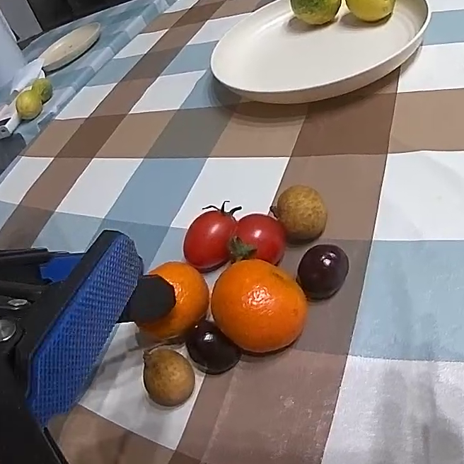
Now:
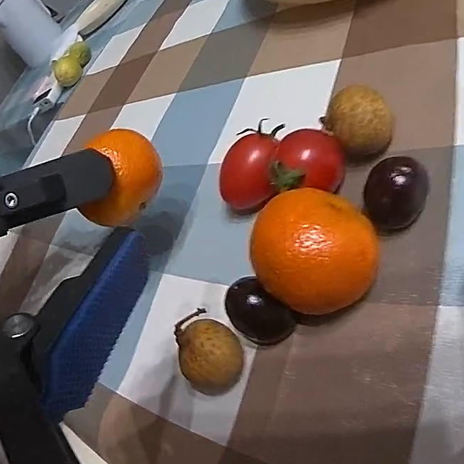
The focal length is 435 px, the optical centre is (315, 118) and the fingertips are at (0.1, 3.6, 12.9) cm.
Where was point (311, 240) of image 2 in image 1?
[260, 297]
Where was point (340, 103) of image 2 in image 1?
[287, 199]
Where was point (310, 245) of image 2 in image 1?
[259, 301]
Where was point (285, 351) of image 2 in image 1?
[228, 379]
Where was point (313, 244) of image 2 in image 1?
[262, 300]
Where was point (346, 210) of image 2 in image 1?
[286, 279]
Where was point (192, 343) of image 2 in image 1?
[158, 365]
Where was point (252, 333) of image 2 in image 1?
[204, 363]
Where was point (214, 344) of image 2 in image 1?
[175, 368]
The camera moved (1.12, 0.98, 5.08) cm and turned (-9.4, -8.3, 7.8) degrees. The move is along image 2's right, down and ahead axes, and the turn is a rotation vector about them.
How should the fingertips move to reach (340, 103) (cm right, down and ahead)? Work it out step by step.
In image 1: (287, 199)
Lens distortion: small
With the camera's turn undone = (287, 199) rotated by (9.4, 8.3, -7.8) degrees = (356, 126)
Shift in y = 126 - 103 = 23 px
Pixels from centre = 126 - 118 = 8 px
Depth = (focal length · move down - pixels from centre · move ahead) / shift = (435 · 0.98 - 8 · 5.08) / 23 = (426.3 - 40.64) / 23 = 385.66 / 23 = 16.8 cm
Right of the camera = (x - centre x) · depth / focal length = (340 - 315) · 16.8 / 435 = 1.0 cm
Down from the camera = (y - centre y) · depth / focal length = (103 - 118) · 16.8 / 435 = -0.6 cm
Offset = (right, down, depth) - fingertips = (1.0, -0.6, 16.8) - (0.1, 3.6, 12.9) = (0.9, -4.2, 3.9) cm
Would closing now pinch that exact spot? no
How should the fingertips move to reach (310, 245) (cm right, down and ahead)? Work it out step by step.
In image 1: (259, 301)
Lens distortion: too large to triangulate
Depth ≈ 12.0 cm
Right of the camera = (x - centre x) · depth / focal length = (310 - 315) · 12.0 / 435 = -0.1 cm
Down from the camera = (y - centre y) · depth / focal length = (245 - 118) · 12.0 / 435 = 3.5 cm
Offset = (right, down, depth) - fingertips = (-0.1, 3.5, 12.0) - (0.1, 3.6, 12.9) = (-0.2, -0.1, -0.9) cm
Would closing now pinch that exact spot? yes
